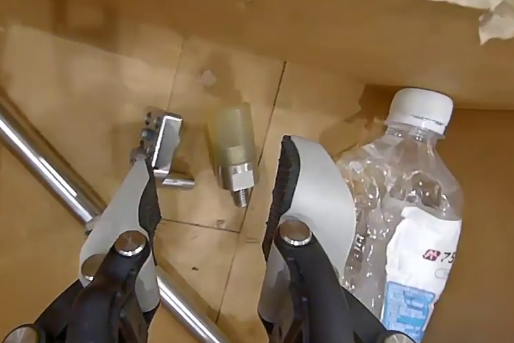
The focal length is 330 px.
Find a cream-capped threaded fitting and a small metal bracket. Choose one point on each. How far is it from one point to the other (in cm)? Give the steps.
Cream-capped threaded fitting: at (230, 145), depth ≈ 17.6 cm
Small metal bracket: at (165, 142), depth ≈ 16.8 cm
Offset across the image ≈ 3.3 cm
Depth offset = 17.6 - 16.8 = 0.8 cm
Distance = sqrt(offset across the image^2 + depth offset^2) = sqrt(3.3^2 + 0.8^2) = 3.4 cm
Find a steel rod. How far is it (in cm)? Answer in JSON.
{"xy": [31, 145], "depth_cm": 16.8}
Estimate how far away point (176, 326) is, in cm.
21.3
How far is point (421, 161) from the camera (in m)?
0.169
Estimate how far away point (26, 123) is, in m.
0.171
